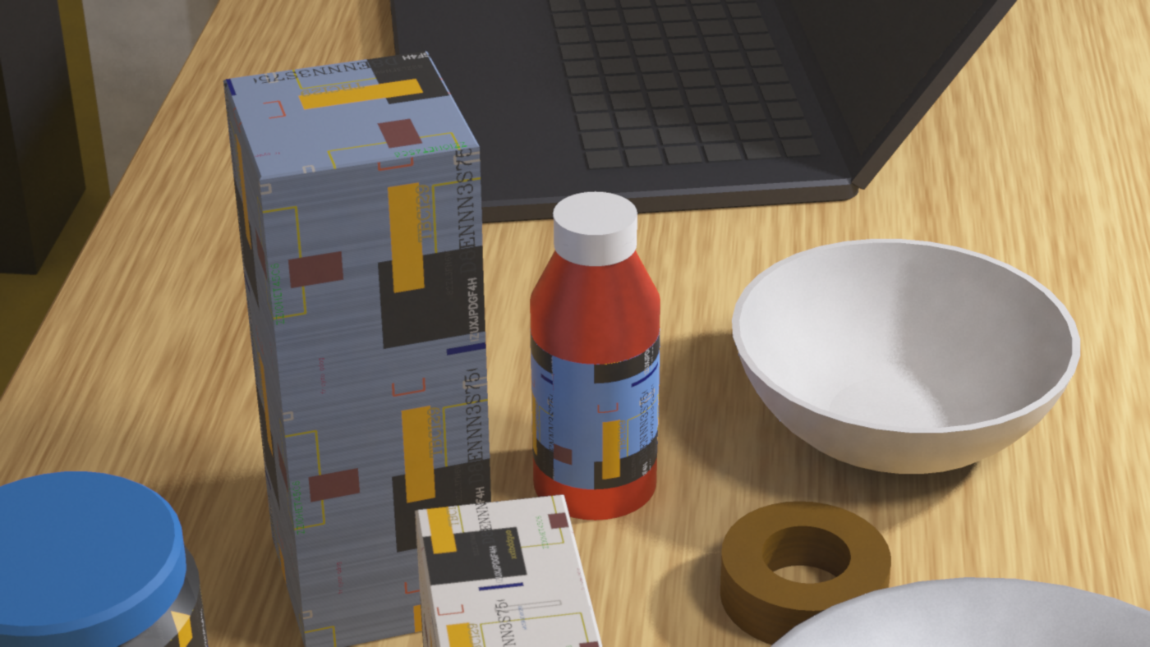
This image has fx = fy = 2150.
1. Compute the depth difference, the point at (179, 60) minus the box seen at (361, 327).
[A] 88.9 centimetres [B] 321.9 centimetres [C] 169.2 centimetres [D] 46.7 centimetres
C
2. The bottle seen at (595, 363) is how far from the camera?
[A] 78.0 centimetres [B] 36.1 centimetres
A
3. the depth at the bowl seen at (904, 351)?
[A] 152.2 centimetres [B] 89.9 centimetres
B
